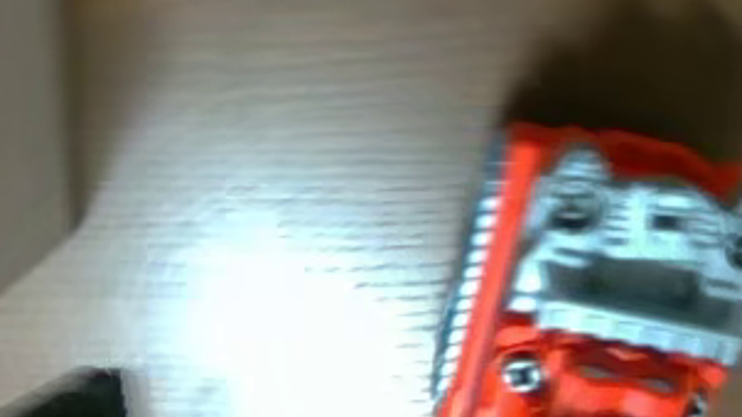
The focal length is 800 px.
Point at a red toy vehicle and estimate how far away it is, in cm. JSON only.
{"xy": [600, 315], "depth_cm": 17.4}
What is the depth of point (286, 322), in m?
0.244
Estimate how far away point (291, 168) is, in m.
0.230
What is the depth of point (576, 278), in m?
0.176
